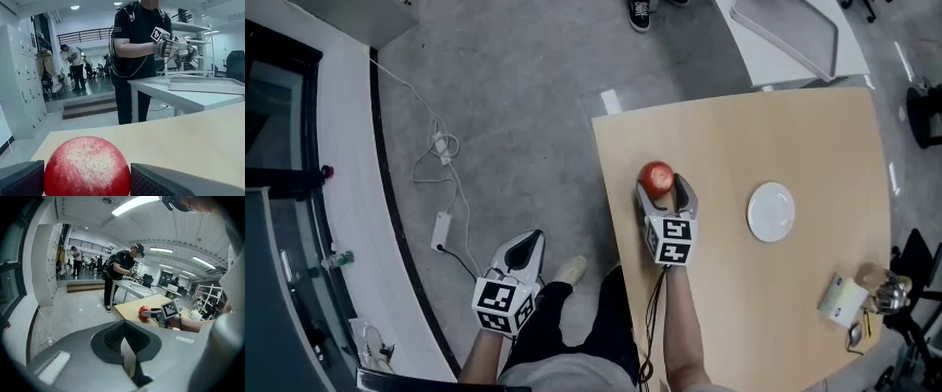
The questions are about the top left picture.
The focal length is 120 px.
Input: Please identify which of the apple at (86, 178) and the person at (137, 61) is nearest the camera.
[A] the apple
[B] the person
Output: A
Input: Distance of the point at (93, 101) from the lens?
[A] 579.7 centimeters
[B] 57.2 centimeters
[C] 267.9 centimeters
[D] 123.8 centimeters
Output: C
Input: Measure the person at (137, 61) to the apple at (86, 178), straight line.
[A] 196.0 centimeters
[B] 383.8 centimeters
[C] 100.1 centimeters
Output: C
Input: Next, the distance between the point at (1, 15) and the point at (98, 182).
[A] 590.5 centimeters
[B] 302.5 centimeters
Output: B
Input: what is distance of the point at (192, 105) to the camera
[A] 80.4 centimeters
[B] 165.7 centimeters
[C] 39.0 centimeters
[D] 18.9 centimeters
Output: C
